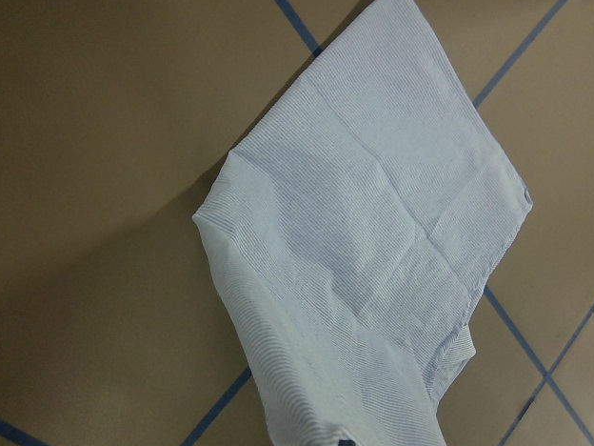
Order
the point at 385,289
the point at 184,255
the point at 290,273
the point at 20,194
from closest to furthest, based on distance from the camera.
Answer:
the point at 20,194
the point at 184,255
the point at 290,273
the point at 385,289

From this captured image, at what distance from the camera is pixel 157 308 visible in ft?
1.218

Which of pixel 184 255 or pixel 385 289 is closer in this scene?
pixel 184 255

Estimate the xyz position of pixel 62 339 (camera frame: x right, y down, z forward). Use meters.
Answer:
(-0.181, 0.090, 0.342)

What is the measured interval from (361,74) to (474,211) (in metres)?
0.212

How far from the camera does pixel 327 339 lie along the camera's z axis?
1.469 ft

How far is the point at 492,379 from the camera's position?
0.587 metres

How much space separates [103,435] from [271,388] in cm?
24.0

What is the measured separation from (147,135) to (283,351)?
0.216 metres

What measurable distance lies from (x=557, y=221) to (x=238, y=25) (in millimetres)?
486

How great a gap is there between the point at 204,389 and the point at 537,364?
485 mm

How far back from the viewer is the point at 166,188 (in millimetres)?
361

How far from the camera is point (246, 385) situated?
419 mm

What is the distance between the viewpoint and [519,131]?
534 millimetres

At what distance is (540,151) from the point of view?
21.89 inches

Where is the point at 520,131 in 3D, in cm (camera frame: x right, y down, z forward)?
(27.0, -11.1, 53.5)

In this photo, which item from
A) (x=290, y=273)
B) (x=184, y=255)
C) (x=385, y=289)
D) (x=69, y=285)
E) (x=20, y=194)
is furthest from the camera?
(x=385, y=289)

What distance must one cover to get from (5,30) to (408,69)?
13.46 inches

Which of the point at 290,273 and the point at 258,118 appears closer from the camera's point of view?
the point at 258,118

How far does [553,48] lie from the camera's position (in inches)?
21.25

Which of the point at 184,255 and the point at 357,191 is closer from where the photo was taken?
the point at 184,255

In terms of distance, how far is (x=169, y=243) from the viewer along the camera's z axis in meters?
0.369

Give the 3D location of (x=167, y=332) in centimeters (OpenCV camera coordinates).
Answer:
(-11.1, 9.3, 37.8)
